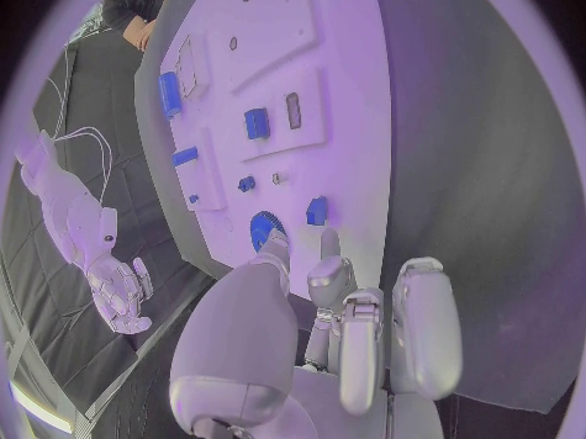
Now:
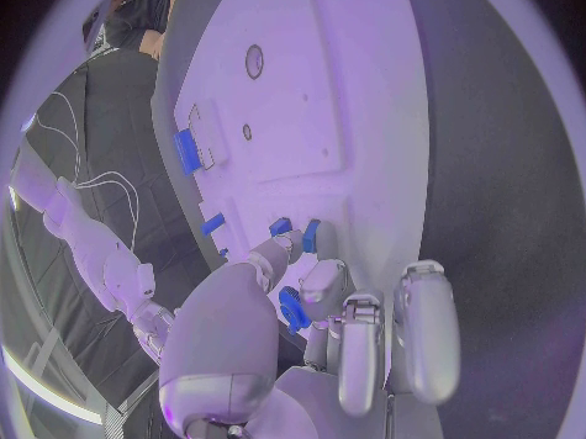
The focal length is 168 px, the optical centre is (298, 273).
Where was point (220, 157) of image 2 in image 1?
[202, 81]
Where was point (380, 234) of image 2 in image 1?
[353, 94]
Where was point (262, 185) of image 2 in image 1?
[240, 95]
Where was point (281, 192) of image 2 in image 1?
[259, 91]
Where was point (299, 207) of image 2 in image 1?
[275, 94]
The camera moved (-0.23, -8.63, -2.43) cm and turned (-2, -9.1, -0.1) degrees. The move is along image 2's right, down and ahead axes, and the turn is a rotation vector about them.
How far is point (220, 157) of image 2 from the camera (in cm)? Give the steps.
Match in image 1: (202, 81)
Lens distortion: too large to triangulate
Depth: about 17.4 cm
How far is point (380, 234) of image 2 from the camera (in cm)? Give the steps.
Match in image 1: (353, 94)
Lens distortion: too large to triangulate
Depth: about 10.5 cm
